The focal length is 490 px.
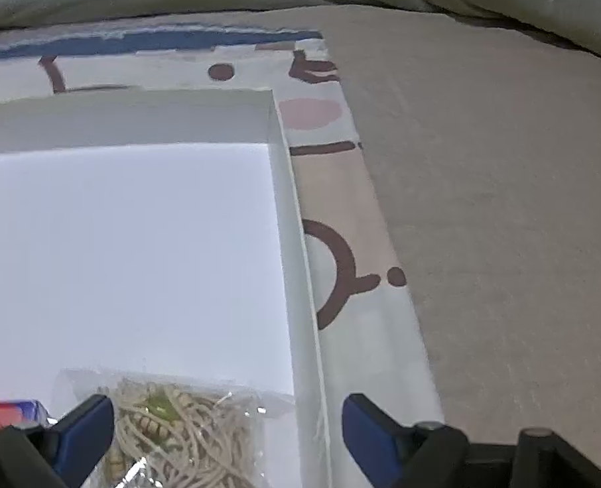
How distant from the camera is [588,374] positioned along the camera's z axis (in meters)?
0.295

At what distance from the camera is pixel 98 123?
1.181ft

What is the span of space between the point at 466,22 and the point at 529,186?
0.368 m

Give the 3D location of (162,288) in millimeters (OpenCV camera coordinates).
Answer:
(-83, 27, 289)

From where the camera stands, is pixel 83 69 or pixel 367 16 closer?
pixel 83 69

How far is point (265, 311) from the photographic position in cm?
28.8

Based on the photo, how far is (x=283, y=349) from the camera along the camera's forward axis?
10.72 inches

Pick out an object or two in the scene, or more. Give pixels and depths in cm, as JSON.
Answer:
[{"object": "patterned sheet", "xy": [355, 245], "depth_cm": 30.7}]

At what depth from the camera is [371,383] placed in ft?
0.804

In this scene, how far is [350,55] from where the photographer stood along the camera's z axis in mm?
533

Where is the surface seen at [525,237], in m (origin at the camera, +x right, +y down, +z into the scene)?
(0.184, -0.008, 0.375)

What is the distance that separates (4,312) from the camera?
261 mm

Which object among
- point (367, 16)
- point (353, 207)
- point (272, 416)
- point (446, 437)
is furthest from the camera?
point (367, 16)

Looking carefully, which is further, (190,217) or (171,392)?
(190,217)

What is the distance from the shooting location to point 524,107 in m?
0.514

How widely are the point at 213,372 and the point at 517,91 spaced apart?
0.490 meters

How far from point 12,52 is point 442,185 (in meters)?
0.459

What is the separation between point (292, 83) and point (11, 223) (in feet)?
0.878
